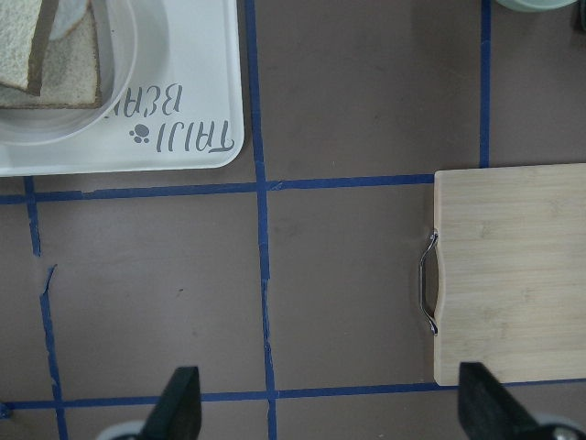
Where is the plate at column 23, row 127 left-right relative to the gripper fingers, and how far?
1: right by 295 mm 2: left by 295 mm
2
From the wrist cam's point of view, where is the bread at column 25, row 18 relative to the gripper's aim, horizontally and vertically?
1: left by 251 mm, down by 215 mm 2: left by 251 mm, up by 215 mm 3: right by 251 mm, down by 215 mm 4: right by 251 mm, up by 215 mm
2
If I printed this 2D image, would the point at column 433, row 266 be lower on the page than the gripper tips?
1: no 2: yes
1
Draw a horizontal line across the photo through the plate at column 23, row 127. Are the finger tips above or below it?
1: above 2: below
2
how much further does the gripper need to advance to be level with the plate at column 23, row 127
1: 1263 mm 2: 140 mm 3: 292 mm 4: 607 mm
3
